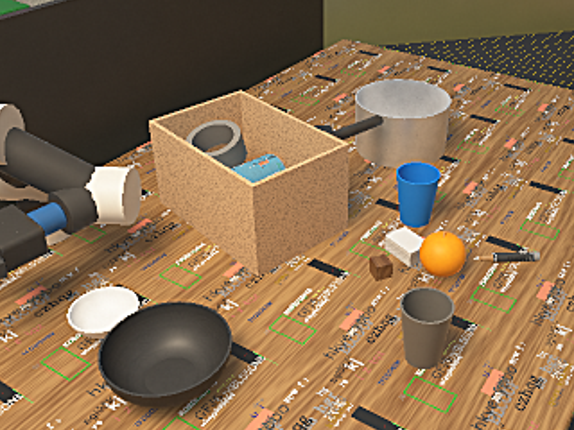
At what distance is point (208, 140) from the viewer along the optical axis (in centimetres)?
126.4

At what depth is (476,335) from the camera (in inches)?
38.96

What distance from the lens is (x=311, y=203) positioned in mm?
1131

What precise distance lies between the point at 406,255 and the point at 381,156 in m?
0.328

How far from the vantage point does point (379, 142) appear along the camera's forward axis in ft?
4.518

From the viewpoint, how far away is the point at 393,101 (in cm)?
151.6

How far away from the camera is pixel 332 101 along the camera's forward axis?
1675mm

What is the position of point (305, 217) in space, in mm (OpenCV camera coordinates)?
(31, 4, 1137)

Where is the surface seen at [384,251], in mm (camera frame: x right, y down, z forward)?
(166, 62, 1163)

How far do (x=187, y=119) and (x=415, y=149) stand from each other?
0.454 meters

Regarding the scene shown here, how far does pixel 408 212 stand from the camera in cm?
120.2

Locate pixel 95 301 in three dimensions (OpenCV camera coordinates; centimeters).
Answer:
(-28.3, 12.8, 106.5)

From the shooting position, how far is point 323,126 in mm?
1544

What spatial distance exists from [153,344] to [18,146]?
13.54 inches

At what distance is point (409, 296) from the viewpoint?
36.91 inches

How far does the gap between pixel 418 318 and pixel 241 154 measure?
0.445 meters
